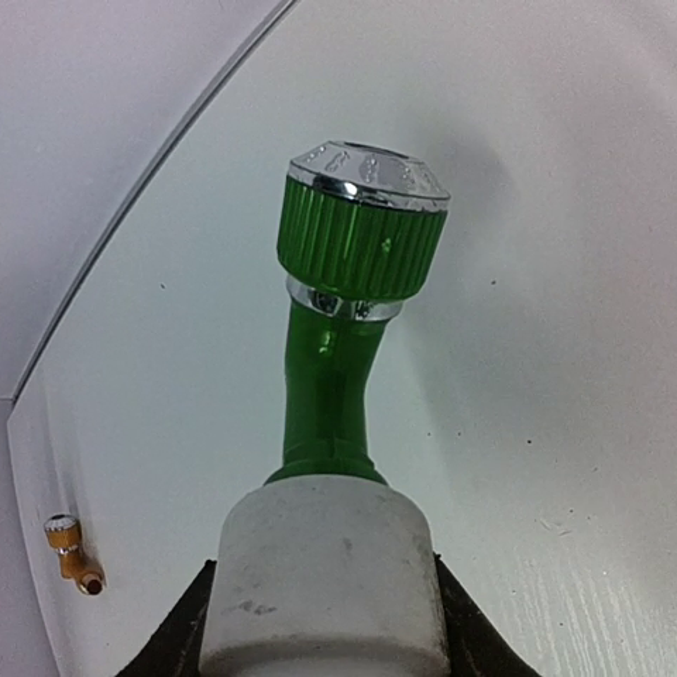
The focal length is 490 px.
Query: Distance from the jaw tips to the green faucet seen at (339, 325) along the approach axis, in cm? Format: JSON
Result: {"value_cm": 4.2}
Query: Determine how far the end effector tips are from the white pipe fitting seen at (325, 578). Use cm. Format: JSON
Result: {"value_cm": 2.9}
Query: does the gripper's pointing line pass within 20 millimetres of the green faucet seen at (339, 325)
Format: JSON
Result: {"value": false}
